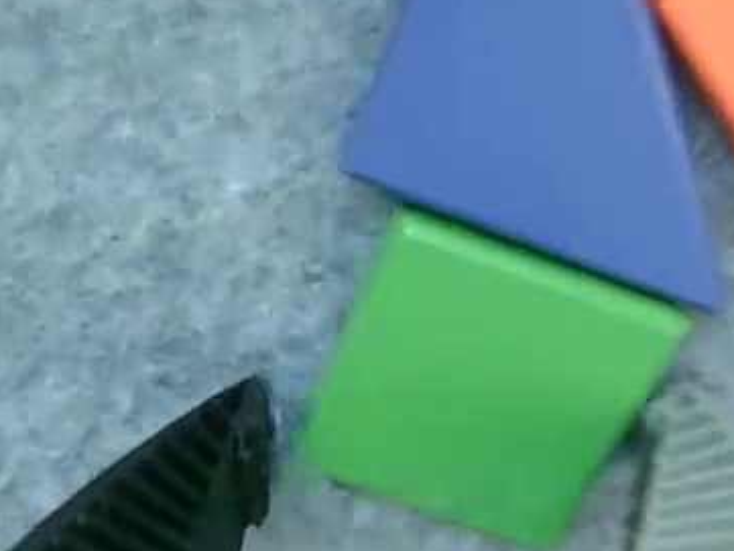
Estimate the distance from the camera to the green square at (484, 371). Report lengths in inches.
4.0
What distance separates point (96, 232) from the camera? Report lengths in inches.
4.1
What's the distance to point (267, 267) from the camera position? Report lengths in inches.
4.2
At what distance from the camera does point (358, 474) appear? Report lengths in inches.
4.2
Between the green square at (484, 371) and point (96, 232), how far is it? Report lengths in inches.
1.8
If I'm looking through this camera, how far away is point (301, 94)? Report lengths in inches.
3.9
